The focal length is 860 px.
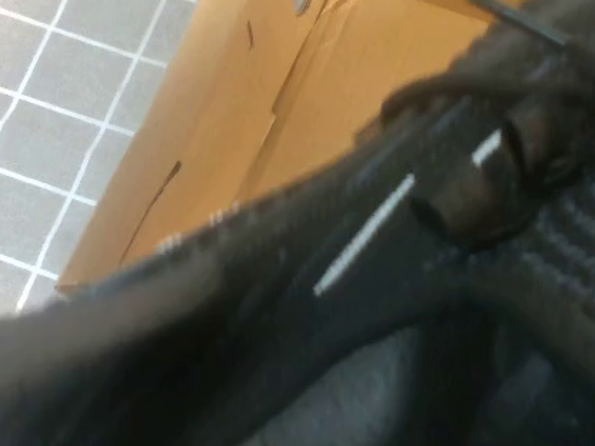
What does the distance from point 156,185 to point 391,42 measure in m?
0.162

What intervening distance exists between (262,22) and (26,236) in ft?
0.541

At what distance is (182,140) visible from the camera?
0.305 m

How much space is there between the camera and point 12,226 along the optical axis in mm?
425

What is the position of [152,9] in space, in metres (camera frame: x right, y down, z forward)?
(-0.074, -0.110, 0.448)

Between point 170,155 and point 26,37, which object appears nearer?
point 170,155

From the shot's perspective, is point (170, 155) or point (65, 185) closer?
point (170, 155)

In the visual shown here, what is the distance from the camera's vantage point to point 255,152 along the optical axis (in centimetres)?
40.1

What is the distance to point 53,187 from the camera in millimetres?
428

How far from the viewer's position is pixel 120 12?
0.450 meters

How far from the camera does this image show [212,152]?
13.40 inches

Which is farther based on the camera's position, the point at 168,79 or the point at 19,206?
the point at 19,206

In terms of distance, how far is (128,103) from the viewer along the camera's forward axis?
0.435m

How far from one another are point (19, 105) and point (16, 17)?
49 mm

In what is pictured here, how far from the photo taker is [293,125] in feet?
1.332

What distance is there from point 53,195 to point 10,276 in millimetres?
43

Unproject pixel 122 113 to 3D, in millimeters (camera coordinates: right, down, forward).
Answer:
(-87, -55, 434)

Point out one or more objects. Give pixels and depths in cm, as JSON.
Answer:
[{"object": "box wall", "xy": [256, 109], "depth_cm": 38.1}]
